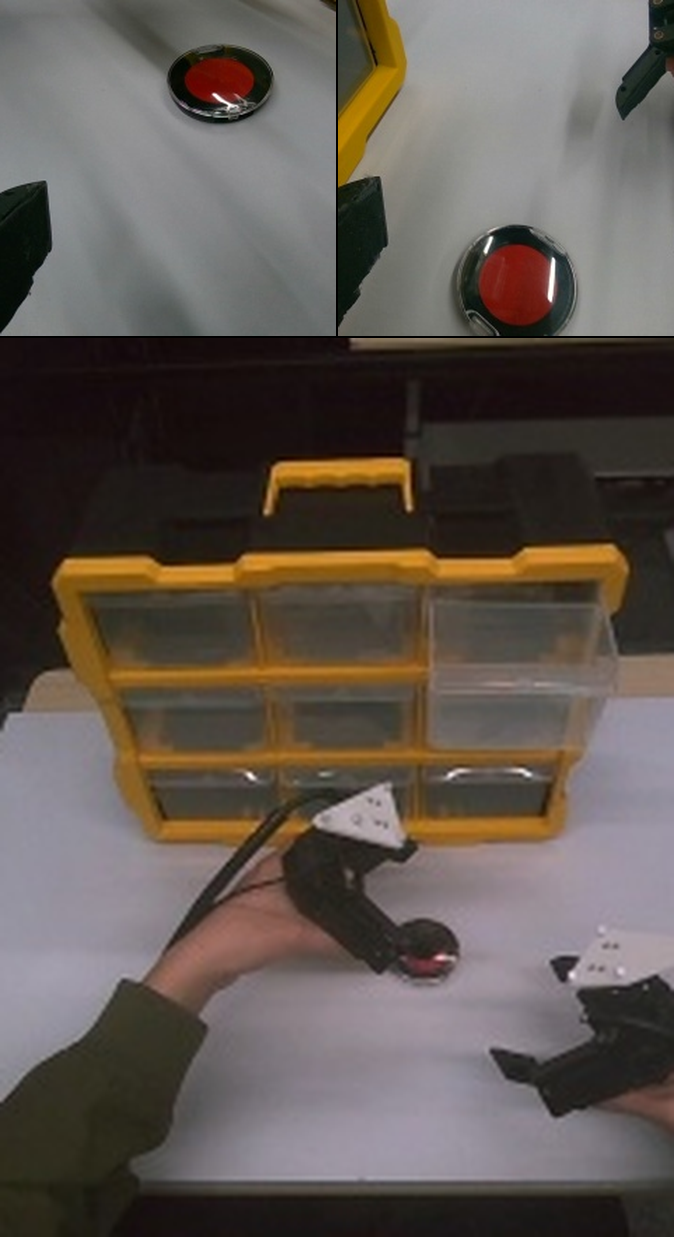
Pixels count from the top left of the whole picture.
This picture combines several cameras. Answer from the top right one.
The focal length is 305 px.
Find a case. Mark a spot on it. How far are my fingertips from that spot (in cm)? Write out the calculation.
Where the fingertips would meet: at (530, 188), depth ~ 11.4 cm
Case: at (516, 285), depth ~ 15.6 cm
Forward = object depth - fingertip depth = 15.6 - 11.4 = 4.2 cm
Right of the fingertips ~ -0.4 cm
Down from the fingertips ~ 5.3 cm
Straight-line distance = sqrt(forward**2 + right**2 + down**2) = sqrt(4.2**2 + (-0.4)**2 + 5.3**2) = 6.8 cm
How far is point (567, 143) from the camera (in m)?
0.22
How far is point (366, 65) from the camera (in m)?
0.21
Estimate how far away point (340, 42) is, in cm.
17.6
